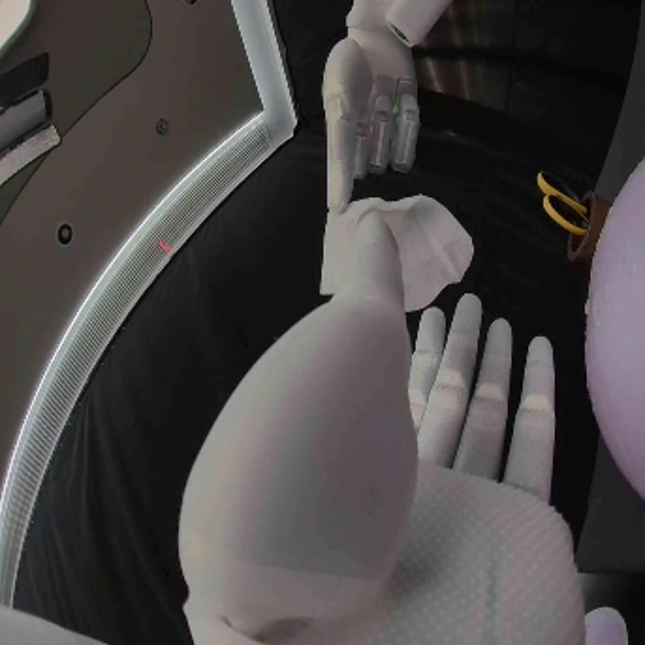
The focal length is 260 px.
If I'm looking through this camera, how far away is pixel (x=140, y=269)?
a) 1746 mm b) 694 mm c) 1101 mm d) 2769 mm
c

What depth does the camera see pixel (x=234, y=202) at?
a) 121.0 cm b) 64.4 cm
a

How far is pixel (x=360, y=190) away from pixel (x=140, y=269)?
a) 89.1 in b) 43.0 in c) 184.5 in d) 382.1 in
b

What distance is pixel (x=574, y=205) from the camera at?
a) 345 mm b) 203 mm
b

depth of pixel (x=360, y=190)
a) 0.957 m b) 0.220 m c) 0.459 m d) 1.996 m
a

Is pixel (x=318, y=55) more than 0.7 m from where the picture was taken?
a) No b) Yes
b

